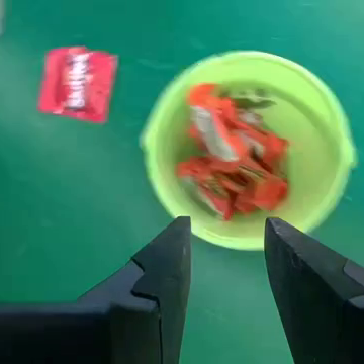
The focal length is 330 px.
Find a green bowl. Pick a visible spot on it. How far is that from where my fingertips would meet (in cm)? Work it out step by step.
Where the fingertips would meet: pixel (236, 237), depth ≈ 10.9 cm
Green bowl: pixel (327, 192), depth ≈ 24.0 cm
Ahead = object depth − fingertip depth = 24.0 − 10.9 = 13.1 cm
Right of the fingertips ≈ 7.9 cm
Down from the fingertips ≈ -1.0 cm
Distance = √(ahead² + right² + down²) = √(13.1² + 7.9² + (-1.0)²) = 15.3 cm
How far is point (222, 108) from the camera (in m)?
0.29
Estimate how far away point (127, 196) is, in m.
0.36
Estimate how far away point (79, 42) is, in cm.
37.6
